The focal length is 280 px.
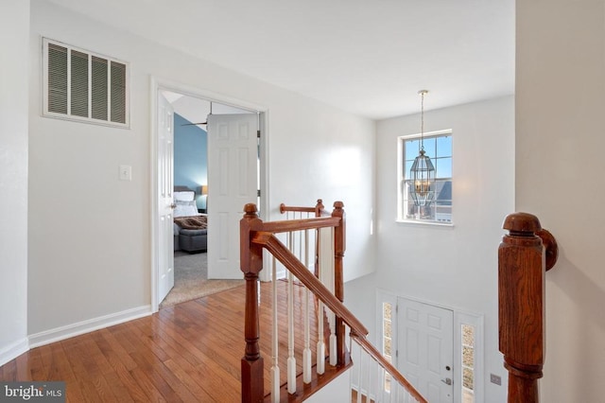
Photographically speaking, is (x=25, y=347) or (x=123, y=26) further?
(x=123, y=26)

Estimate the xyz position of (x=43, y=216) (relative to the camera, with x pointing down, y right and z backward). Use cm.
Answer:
(10, -181, -200)

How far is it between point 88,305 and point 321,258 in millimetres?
1843

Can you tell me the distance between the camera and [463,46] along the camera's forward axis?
2.61 metres

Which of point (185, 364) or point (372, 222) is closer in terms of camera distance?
point (185, 364)

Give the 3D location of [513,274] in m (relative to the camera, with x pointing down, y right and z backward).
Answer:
(0.16, 0.47, -0.63)

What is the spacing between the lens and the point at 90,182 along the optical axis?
7.19 ft

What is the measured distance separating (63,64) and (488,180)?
4.88 m

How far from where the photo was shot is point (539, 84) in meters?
1.04

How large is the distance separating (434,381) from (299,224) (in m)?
4.60

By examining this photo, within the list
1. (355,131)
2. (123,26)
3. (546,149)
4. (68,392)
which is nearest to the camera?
(546,149)

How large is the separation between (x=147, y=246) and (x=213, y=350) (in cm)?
111

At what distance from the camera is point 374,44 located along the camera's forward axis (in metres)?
2.59

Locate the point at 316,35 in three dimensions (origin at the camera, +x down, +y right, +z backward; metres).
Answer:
(-1.43, 0.12, -2.45)

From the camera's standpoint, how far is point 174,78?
2.63 metres

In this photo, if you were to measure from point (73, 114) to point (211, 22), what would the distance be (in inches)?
49.7

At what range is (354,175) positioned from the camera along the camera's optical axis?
4879 millimetres

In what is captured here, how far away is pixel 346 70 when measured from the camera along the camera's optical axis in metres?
3.13

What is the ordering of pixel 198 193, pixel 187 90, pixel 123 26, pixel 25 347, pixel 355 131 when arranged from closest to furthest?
pixel 25 347, pixel 123 26, pixel 187 90, pixel 355 131, pixel 198 193

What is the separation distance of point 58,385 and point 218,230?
214 centimetres

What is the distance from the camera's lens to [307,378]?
160 centimetres

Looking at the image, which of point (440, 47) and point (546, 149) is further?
point (440, 47)

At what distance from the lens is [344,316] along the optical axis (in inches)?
65.5
